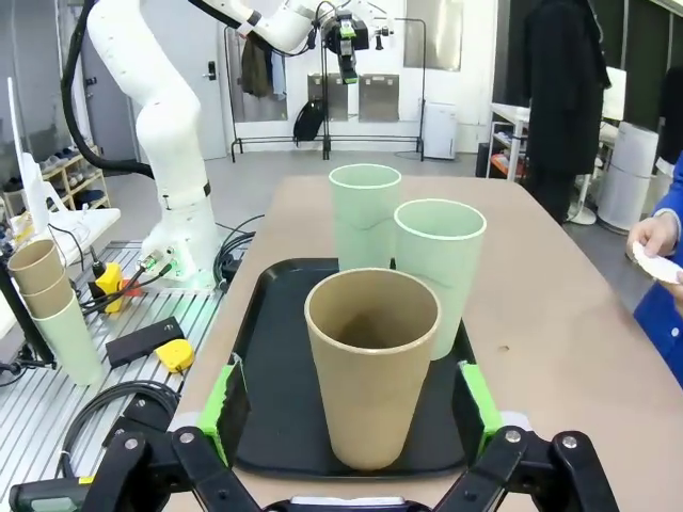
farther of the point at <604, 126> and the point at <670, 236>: The point at <604, 126>
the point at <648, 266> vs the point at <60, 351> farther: The point at <60, 351>
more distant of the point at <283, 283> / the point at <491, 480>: The point at <283, 283>
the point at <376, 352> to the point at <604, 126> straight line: 356 centimetres
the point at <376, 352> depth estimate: 20 centimetres
